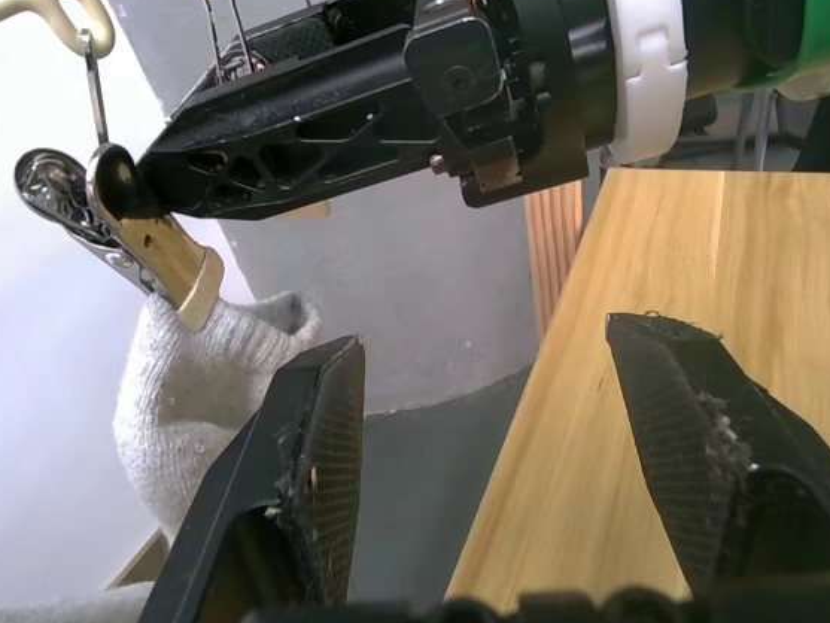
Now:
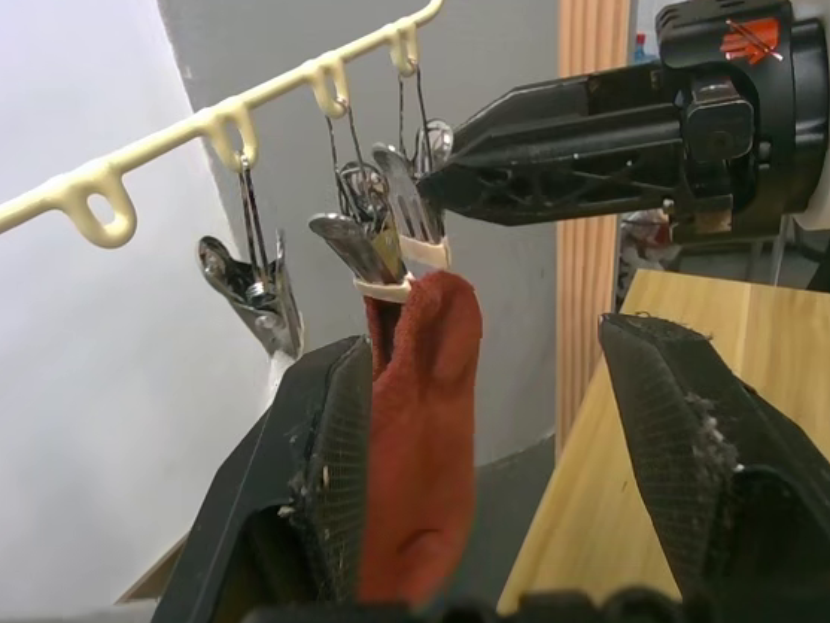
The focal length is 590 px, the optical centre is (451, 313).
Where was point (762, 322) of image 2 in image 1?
[736, 209]
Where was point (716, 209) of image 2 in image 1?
moved
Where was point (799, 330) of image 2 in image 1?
[774, 212]
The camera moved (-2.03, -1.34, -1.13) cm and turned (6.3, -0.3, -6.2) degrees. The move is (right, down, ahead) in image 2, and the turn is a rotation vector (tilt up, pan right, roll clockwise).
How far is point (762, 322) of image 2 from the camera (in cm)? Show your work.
In image 1: (736, 209)
Lens distortion: small
Without the rotation = (736, 209) rotated by (-6.3, 0.3, 6.2) degrees = (743, 306)
Parallax in x = 743 - 762 = -19 px
Pixels from centre = 743 - 451 = 292 px
Depth = (focal length * move right - pixels from centre * move ahead) / parallax = (590 * (-2.03) - 292 * (-1.13)) / (-19) = (-1197.7 - (-329.96)) / (-19) = -867.74 / (-19) = 45.7 cm
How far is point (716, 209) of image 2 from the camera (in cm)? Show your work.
In image 1: it moved, so can't triangulate
Estimated depth ≈ 14.3 cm
